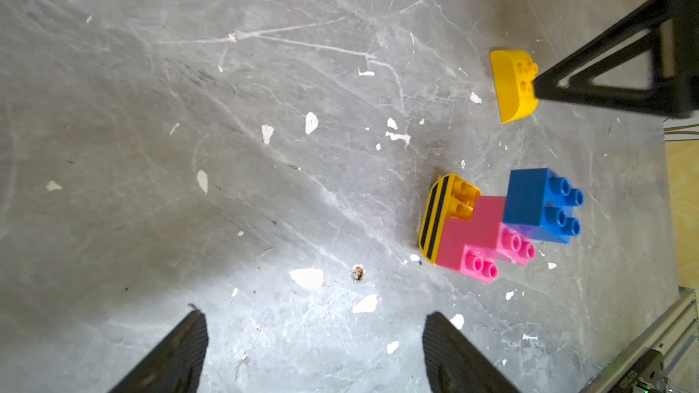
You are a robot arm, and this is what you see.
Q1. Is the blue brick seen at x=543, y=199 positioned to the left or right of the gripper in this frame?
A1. Easy: right.

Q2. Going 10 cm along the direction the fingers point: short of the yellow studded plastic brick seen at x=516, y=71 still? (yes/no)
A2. Yes

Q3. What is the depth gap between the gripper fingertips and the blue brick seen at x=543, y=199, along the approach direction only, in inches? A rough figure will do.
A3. It's 2 in.

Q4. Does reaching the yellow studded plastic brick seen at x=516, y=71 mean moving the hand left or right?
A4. The answer is right.

